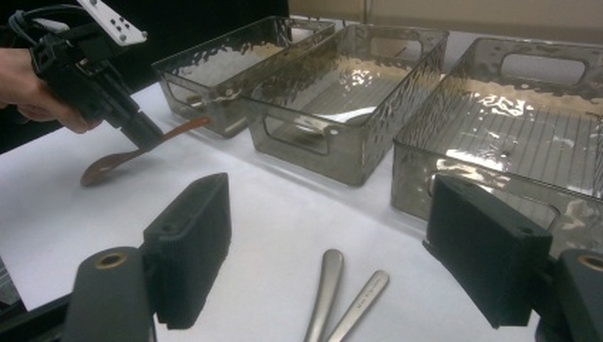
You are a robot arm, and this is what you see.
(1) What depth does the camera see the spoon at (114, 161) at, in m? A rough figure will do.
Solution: 0.38 m
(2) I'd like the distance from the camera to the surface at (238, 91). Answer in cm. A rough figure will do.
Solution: 40 cm
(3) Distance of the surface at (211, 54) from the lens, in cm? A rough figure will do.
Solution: 52 cm
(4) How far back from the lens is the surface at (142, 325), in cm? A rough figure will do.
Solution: 5 cm
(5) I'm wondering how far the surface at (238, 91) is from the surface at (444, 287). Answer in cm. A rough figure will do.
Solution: 31 cm
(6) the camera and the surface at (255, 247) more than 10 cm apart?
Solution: yes
